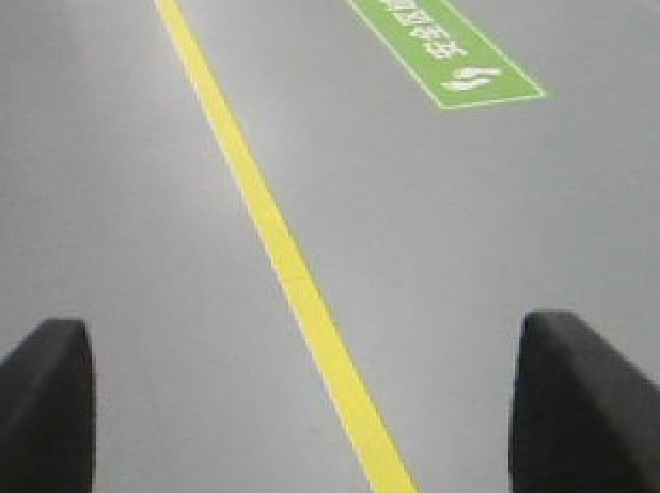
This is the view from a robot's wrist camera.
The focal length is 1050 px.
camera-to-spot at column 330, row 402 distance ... 1.5 m
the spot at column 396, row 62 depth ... 2.5 m
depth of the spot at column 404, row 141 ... 2.2 m
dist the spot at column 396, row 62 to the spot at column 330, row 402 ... 1.2 m
